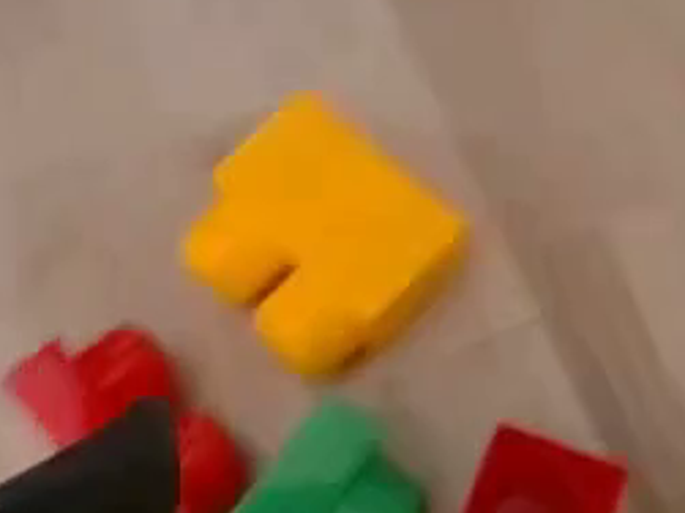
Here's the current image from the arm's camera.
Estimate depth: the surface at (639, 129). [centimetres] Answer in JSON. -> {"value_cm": 27.4}
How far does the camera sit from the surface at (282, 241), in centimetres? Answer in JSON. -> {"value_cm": 23.8}
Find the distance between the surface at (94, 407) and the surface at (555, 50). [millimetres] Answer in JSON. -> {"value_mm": 179}
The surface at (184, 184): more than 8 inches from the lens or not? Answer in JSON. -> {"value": true}
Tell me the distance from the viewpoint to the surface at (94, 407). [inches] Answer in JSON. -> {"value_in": 8.8}
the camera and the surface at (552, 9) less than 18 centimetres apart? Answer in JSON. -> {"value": false}
